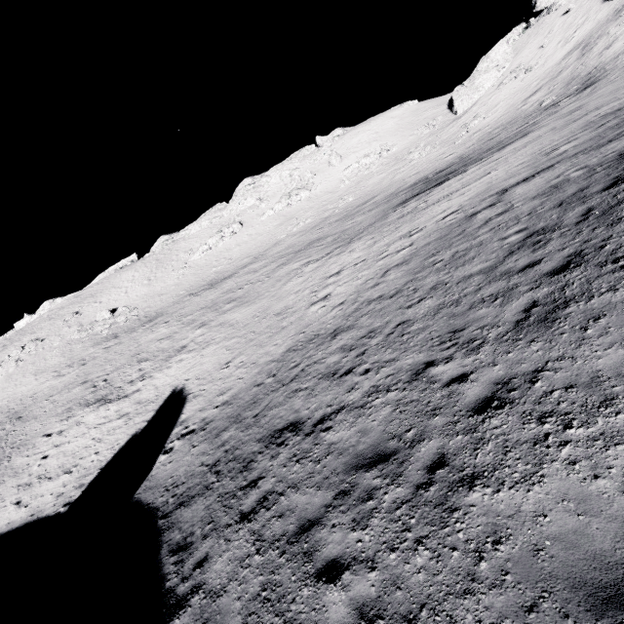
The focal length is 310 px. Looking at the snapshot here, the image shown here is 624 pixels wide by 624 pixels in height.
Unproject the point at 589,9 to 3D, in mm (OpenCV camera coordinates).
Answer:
(35729, -38994, 40188)

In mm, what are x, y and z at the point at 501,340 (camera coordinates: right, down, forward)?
(4046, 614, 6656)

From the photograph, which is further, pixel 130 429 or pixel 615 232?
pixel 130 429

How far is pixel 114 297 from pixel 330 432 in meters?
60.7

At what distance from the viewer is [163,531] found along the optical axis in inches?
373

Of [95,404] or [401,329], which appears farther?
[95,404]

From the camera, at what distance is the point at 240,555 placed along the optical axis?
258 inches

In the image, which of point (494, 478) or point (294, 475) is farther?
point (294, 475)

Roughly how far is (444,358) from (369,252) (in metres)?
14.5

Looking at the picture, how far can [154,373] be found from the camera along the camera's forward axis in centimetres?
2620

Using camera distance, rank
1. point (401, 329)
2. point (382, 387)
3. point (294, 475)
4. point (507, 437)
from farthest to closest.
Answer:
point (401, 329) → point (382, 387) → point (294, 475) → point (507, 437)

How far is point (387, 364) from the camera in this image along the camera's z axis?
29.5 feet

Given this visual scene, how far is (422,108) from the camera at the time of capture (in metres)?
64.9

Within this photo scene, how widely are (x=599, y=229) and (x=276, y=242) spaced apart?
46.7 meters

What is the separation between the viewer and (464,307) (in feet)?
28.6

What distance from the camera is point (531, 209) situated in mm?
11133

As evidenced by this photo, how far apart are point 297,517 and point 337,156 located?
6784 cm

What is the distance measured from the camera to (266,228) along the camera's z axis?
59344mm

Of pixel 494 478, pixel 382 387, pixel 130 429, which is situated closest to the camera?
pixel 494 478

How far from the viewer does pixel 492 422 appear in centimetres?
515

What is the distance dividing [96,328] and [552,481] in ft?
189

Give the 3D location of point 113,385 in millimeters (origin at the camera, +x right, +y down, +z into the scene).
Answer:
(-17767, 6592, 27938)

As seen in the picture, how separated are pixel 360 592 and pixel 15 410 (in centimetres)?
4467
